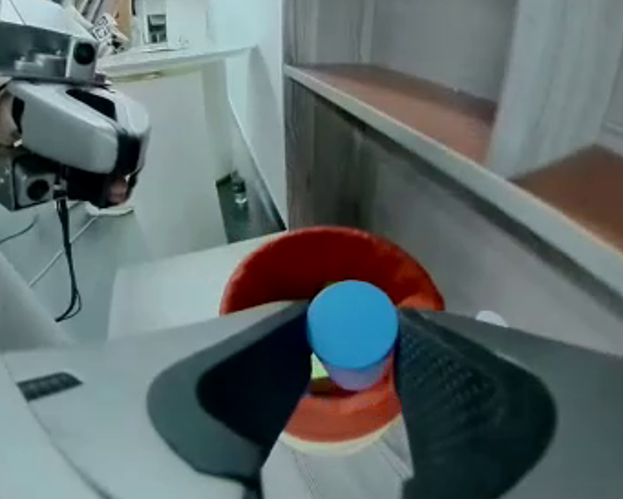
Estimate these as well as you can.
Distance (the red container at pixel <302, 258>, the spot at <402, 205>): 16.3 centimetres.
the red container at pixel <302, 258> distance to camera: 31.3 centimetres.
sensor-to-spot at <519, 161> distance: 8.5 centimetres.
the spot at <165, 128> distance to camera: 67.1 centimetres.
the spot at <214, 66> distance to camera: 109.2 centimetres.
lens-to-spot at <265, 328> distance: 9.4 centimetres.
